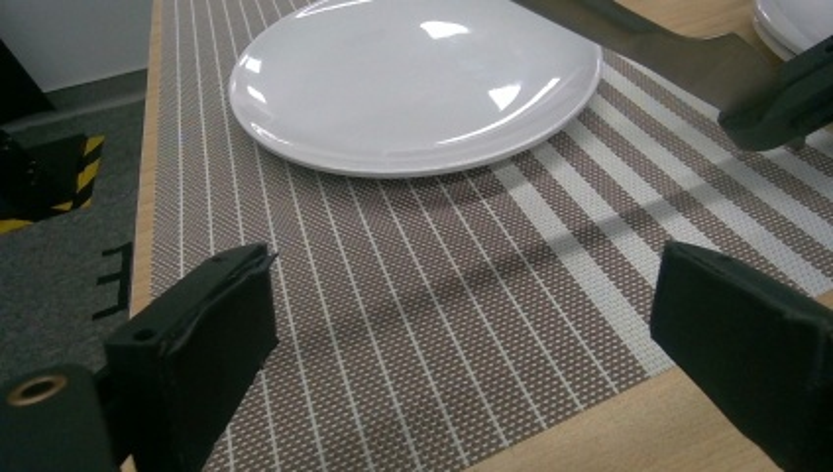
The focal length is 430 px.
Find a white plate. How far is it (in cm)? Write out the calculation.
Location: (386, 87)
Endpoints: (230, 88), (594, 88)
Span in the image = 594 - 230 = 364 px
Real span ≈ 18.5 cm
Distance = focal length × real span / span in the image = 430 × 18.5 / 364 = 21.9 cm
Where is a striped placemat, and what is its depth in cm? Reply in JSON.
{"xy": [464, 280], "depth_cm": 16.0}
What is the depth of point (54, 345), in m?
0.86
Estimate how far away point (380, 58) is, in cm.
26.0
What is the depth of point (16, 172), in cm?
109.3
